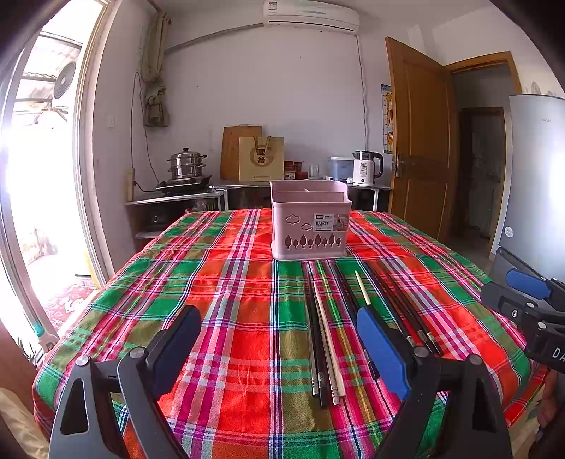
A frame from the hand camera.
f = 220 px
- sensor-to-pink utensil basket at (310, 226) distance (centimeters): 38.5
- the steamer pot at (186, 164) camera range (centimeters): 131.5
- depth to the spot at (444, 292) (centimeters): 28.3
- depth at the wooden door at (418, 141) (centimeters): 121.0
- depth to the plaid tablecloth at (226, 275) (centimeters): 34.5
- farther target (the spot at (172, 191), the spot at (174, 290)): spot at (172, 191)
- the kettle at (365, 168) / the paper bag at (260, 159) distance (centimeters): 70.2
